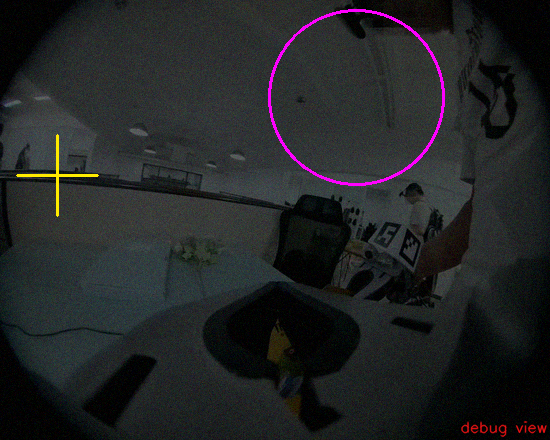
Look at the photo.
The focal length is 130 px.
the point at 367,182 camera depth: 3.94 m
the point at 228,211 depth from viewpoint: 0.70 m
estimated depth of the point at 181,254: 0.43 m
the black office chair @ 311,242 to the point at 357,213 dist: 4.37 m
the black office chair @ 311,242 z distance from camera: 0.92 m
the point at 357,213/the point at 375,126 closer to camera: The point at 375,126
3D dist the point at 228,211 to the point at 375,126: 3.84 m
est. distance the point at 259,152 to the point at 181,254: 5.01 m
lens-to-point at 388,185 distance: 3.47 m
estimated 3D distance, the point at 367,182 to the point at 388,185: 0.76 m
